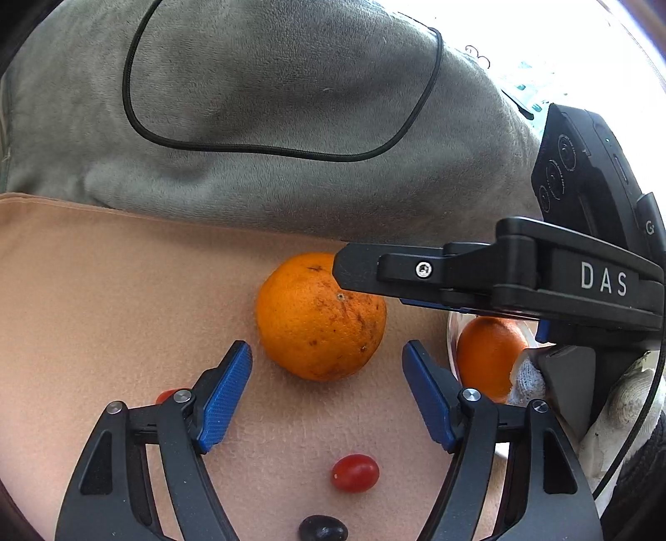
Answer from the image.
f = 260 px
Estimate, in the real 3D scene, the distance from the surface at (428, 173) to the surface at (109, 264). Straight line: 0.222 m.
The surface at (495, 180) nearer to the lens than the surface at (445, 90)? no
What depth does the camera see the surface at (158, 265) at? Estimated at 0.142 m.
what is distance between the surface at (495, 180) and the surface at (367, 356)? About 0.169 m, straight-line.
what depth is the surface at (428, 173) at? Around 0.149 m.
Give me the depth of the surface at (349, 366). Approximately 0.123 m.
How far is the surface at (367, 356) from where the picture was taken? I'd estimate 0.130 m.
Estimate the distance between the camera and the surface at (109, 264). That's 0.124 m.
